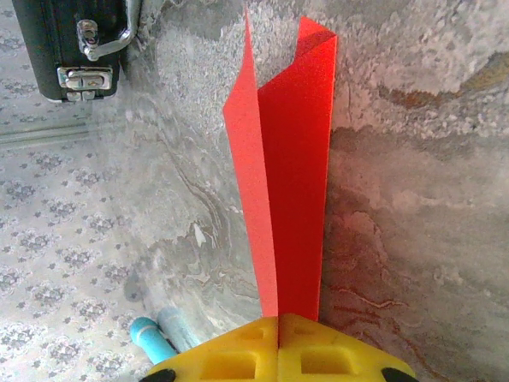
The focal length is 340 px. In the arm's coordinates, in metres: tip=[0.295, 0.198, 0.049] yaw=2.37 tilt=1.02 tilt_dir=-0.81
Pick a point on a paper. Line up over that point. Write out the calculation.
Paper: at (287, 171)
Where the gripper would land: (365, 290)
Gap right in the picture ≈ -0.031 m
Gap up in the picture ≈ 0.034 m
Picture right, in the arm's axes = (cos(yaw), sin(yaw)) = (cos(2.37), sin(2.37)) = (-0.717, 0.697)
Picture up, in the arm's axes = (-sin(yaw), cos(yaw)) = (-0.697, -0.717)
Move = gap right * picture right + gap up * picture up = -0.031 * (-0.717, 0.697) + 0.034 * (-0.697, -0.717) = (-0.001, -0.046) m
Target = tip + move = (0.295, 0.198) + (-0.001, -0.046) = (0.294, 0.152) m
Length of the move = sqrt((-0.001)^2 + (-0.046)^2) = 0.046 m
Lined up before the move (within 0.02 m)? 0.046 >= 0.02, so no
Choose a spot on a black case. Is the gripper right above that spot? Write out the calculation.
Black case: at (60, 44)
Where the gripper would land: (365, 290)
Gap right in the picture ≈ -0.246 m
Gap up in the picture ≈ 0.085 m
Picture right, in the arm's axes = (cos(yaw), sin(yaw)) = (cos(2.37), sin(2.37)) = (-0.717, 0.697)
Picture up, in the arm's axes = (-sin(yaw), cos(yaw)) = (-0.697, -0.717)
Move = gap right * picture right + gap up * picture up = -0.246 * (-0.717, 0.697) + 0.085 * (-0.697, -0.717) = (0.117, -0.232) m
Target = tip + move = (0.295, 0.198) + (0.117, -0.232) = (0.412, -0.034) m
Length of the move = sqrt(0.117^2 + (-0.232)^2) = 0.260 m
Lined up (within 0.02 m)? 0.260 >= 0.02, so no
